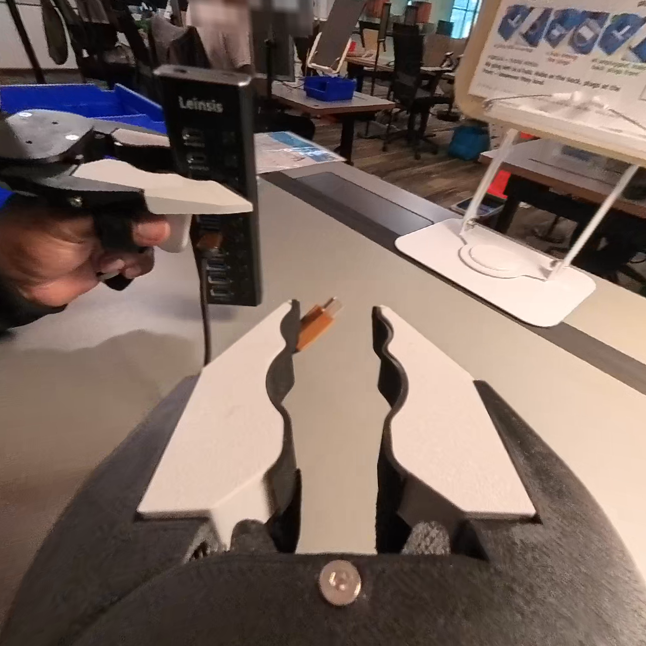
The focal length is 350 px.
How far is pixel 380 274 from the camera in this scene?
16.69 inches

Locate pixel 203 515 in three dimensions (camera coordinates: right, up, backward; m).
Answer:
(-0.021, -0.035, -0.062)

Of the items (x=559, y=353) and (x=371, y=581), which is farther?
(x=559, y=353)

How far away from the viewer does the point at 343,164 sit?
73.1cm

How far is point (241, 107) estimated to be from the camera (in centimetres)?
21.5

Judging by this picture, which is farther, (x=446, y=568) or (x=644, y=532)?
(x=644, y=532)

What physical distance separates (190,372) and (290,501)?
13.7 cm

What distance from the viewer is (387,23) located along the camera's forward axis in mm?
3871

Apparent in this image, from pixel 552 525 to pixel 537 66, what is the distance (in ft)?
1.644

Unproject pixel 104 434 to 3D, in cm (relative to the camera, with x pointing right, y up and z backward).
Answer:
(-14.9, -7.8, -24.5)

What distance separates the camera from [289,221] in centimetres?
51.7

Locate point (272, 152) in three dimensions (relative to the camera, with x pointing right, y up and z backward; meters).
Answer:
(-0.102, 0.348, -0.750)

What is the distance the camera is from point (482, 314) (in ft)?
1.233

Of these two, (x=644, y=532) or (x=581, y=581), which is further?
(x=644, y=532)

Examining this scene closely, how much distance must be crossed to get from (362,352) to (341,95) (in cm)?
261.7

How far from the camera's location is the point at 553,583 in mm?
51

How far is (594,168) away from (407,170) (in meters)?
2.313

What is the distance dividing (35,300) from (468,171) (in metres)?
4.184

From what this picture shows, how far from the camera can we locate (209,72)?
0.215 m

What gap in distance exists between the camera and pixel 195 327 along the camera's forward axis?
334mm

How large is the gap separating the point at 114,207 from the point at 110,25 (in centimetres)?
442.5

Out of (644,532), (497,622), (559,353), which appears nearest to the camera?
(497,622)

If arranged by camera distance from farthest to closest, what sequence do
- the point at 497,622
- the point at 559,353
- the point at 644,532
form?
the point at 559,353, the point at 644,532, the point at 497,622
